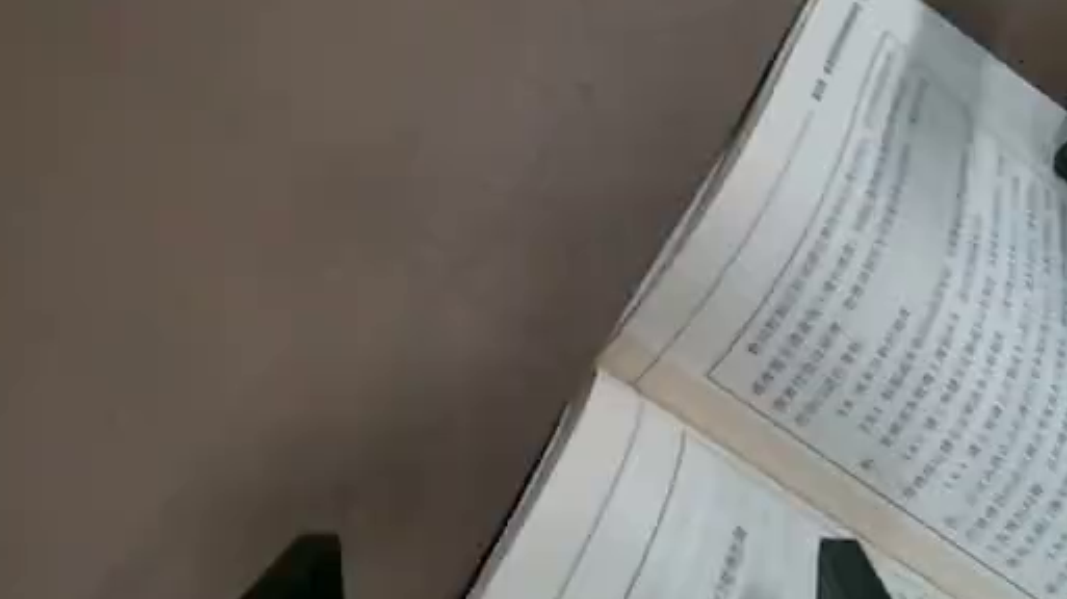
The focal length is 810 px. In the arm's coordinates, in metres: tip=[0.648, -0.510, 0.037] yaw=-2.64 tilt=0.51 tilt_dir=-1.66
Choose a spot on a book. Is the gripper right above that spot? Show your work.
Book: pixel (889, 340)
Spot straight below the gripper: (584, 549)
Offset right in the image ≈ 0.077 m
Offset up in the image ≈ 0.048 m
Image right, in the arm's axes = (cos(yaw), sin(yaw)) = (cos(-2.64), sin(-2.64)) = (-0.877, -0.481)
Image up, in the arm's axes = (-sin(yaw), cos(yaw)) = (0.481, -0.877)
Move = offset right × image right + offset up × image up = 0.077 × (-0.877, -0.481) + 0.048 × (0.481, -0.877) = (-0.044, -0.079) m
Target = tip + move = (0.648, -0.510) + (-0.044, -0.079) = (0.604, -0.589) m
Length of the move = √((-0.044)² + (-0.079)²) = 0.090 m
Lined up (within 0.02 m)? 0.090 ≥ 0.02, so no
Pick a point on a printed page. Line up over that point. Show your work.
Printed page: pixel (1028, 381)
Spot straight below the gripper: (584, 549)
Offset right in the image ≈ 0.117 m
Offset up in the image ≈ 0.041 m
Image right, in the arm's axes = (cos(yaw), sin(yaw)) = (cos(-2.64), sin(-2.64)) = (-0.877, -0.481)
Image up, in the arm's axes = (-sin(yaw), cos(yaw)) = (0.481, -0.877)
Move = offset right × image right + offset up × image up = 0.117 × (-0.877, -0.481) + 0.041 × (0.481, -0.877) = (-0.083, -0.092) m
Target = tip + move = (0.648, -0.510) + (-0.083, -0.092) = (0.565, -0.602) m
Length of the move = √((-0.083)² + (-0.092)²) = 0.124 m
Lined up to begin with (within 0.02 m)? 0.124 ≥ 0.02, so no
